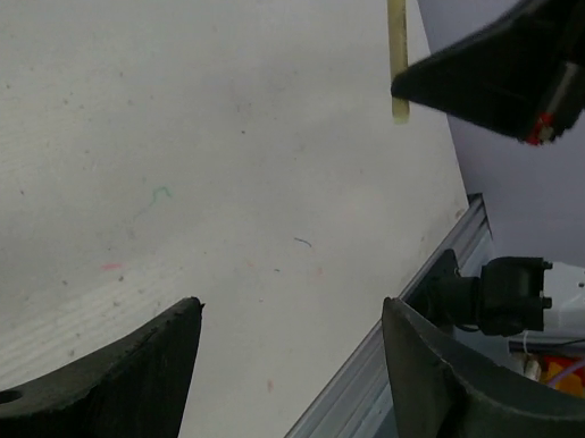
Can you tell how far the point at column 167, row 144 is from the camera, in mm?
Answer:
I'd say 318 millimeters.
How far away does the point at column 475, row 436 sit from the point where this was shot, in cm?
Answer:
That's 6.4 centimeters.
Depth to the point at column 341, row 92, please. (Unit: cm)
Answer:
It's about 49.3 centimeters away.
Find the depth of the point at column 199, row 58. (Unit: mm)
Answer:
I'd estimate 348 millimeters.
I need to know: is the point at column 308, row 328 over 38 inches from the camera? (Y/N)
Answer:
N
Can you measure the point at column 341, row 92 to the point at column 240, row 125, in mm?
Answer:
Somewhere around 167 millimeters.
